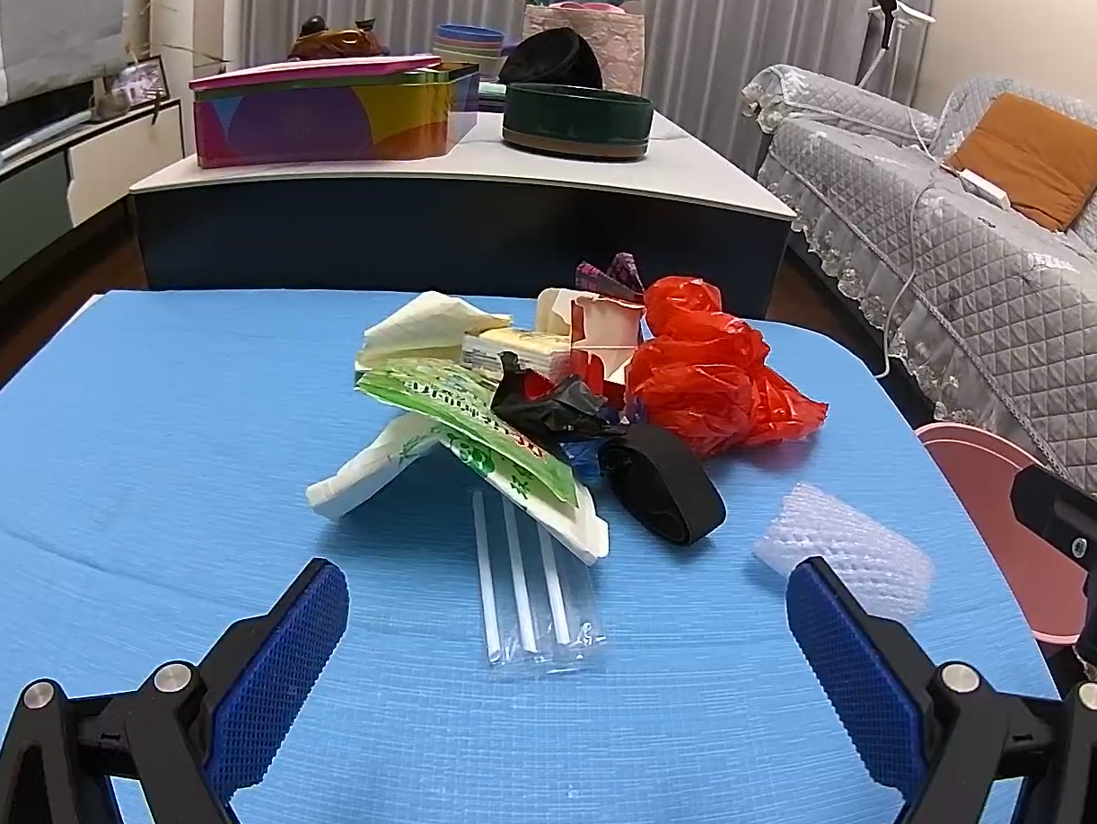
<question>Grasp planning: width of the red plastic bag? Tell me briefly.</question>
<answer>That'd be about 6.8cm.</answer>
<question>Which has more distance from the camera: the red plastic bag or the green wrapper? Tell me briefly.</question>
<answer>That would be the red plastic bag.</answer>
<question>Which has the larger depth value, the colourful tin box or the dark round tin? Tell me briefly.</question>
<answer>The dark round tin lies farther out.</answer>
<question>How far is the green wrapper at column 480, row 432 away from the low cabinet at column 462, row 190? Tell me briefly.</question>
<answer>About 25.4cm apart.</answer>
<question>the blue table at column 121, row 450 or the low cabinet nearer to camera
Tell me briefly.</question>
<answer>It looks like the blue table is nearer.</answer>
